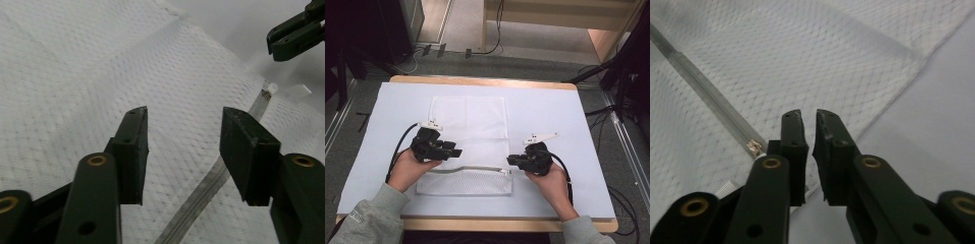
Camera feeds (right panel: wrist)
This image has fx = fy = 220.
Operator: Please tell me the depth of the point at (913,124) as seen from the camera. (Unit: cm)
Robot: Approximately 14.4 centimeters
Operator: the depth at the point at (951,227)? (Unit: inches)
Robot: Approximately 2.2 inches
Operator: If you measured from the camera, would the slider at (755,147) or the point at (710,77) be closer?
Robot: The slider at (755,147)
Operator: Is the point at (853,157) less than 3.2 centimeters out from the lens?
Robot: No
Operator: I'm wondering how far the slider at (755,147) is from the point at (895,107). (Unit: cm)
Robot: Approximately 10.0 centimeters
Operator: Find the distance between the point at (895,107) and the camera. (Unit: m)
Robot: Approximately 0.151 meters
